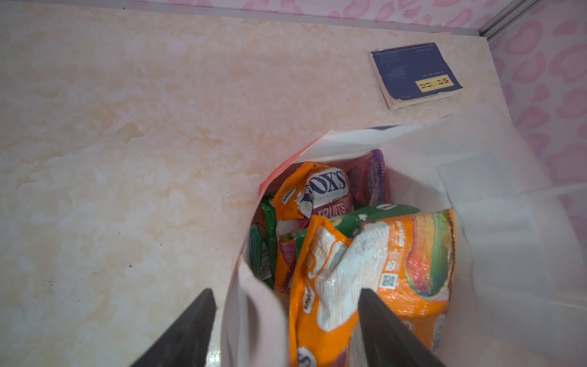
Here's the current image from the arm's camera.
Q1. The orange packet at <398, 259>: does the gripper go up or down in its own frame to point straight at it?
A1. down

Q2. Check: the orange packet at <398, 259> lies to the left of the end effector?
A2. no

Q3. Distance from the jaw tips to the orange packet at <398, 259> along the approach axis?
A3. 45 millimeters

